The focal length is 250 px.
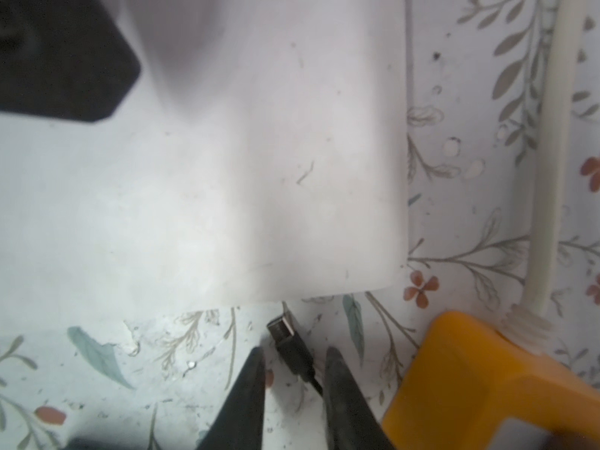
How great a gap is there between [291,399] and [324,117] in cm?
10.2

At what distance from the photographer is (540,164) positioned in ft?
0.299

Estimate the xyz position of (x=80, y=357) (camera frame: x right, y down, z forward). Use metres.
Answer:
(-0.083, 0.046, 0.093)

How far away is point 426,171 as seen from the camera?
9.1 centimetres

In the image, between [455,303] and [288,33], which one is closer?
[288,33]

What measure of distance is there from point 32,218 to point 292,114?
0.083 metres

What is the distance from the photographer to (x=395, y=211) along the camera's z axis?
0.088 m

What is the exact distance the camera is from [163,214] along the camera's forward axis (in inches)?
3.00

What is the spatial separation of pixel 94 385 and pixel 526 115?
0.185m

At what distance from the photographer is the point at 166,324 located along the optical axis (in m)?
0.094

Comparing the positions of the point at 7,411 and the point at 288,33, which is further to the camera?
the point at 7,411

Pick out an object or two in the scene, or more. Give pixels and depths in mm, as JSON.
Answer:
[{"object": "white laptop", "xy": [211, 175], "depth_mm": 76}, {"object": "floral tablecloth", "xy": [460, 203], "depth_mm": 94}]

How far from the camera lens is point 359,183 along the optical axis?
0.083 metres

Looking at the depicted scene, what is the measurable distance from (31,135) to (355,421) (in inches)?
4.42

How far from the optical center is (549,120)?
0.088 m

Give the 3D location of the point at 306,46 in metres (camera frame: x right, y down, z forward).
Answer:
(0.002, -0.048, 0.071)

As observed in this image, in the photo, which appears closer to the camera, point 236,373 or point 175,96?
point 175,96

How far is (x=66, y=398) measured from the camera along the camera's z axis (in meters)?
0.096
